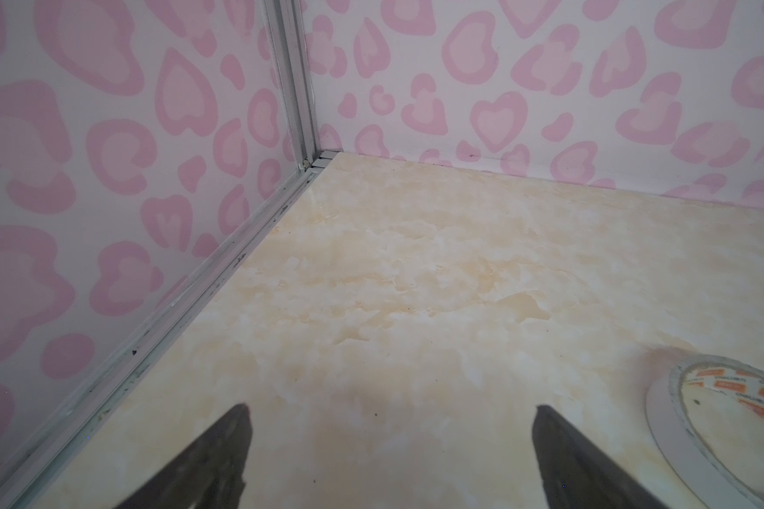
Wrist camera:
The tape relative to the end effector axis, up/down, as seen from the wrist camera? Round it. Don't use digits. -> Down: eight centimetres.
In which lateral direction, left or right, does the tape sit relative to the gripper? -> Right.
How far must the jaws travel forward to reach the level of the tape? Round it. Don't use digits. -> Two centimetres.
